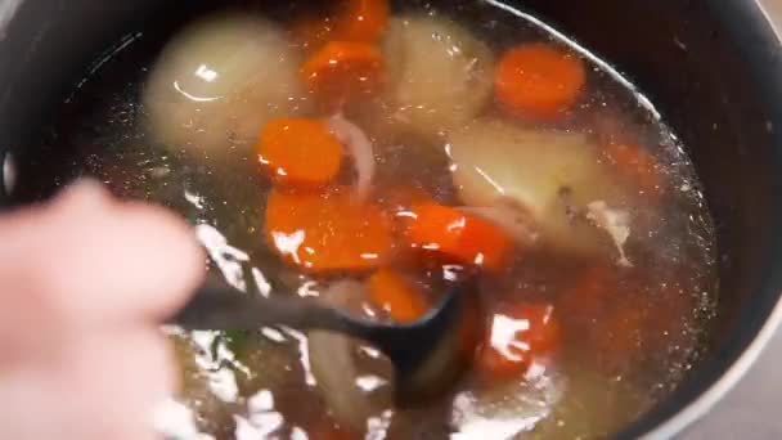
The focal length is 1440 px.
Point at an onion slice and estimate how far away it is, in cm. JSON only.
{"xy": [344, 366], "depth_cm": 51.1}
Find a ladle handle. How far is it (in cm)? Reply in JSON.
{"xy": [252, 310], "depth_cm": 50.5}
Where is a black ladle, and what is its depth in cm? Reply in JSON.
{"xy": [403, 344], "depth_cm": 49.9}
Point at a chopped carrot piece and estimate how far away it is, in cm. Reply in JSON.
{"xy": [328, 230], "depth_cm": 54.0}
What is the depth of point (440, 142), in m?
0.57
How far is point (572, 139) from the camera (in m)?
0.58
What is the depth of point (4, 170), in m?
0.55
